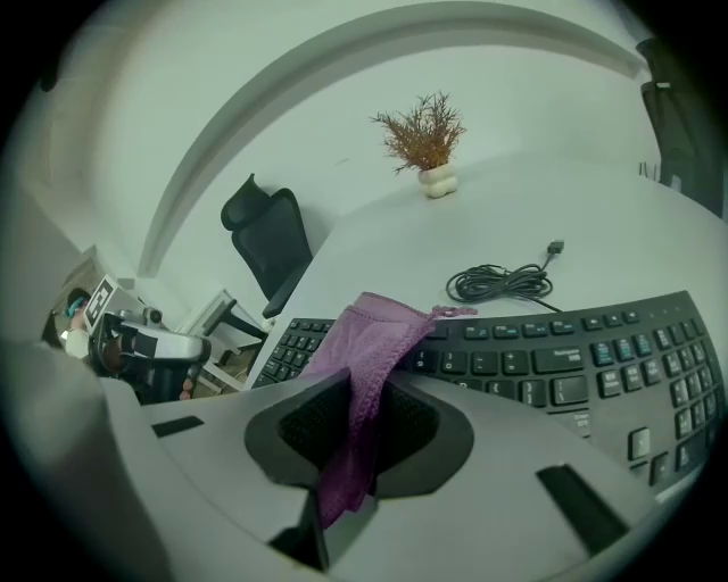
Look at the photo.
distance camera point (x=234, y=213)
Somewhere near 70.6 centimeters.
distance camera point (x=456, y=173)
Somewhere near 55.0 centimeters.
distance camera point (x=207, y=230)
Somewhere near 85.3 centimeters.
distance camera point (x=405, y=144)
Somewhere near 36.3 centimeters.
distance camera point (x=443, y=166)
Somewhere near 36.6 centimeters.
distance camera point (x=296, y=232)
Somewhere near 72.4 centimeters.
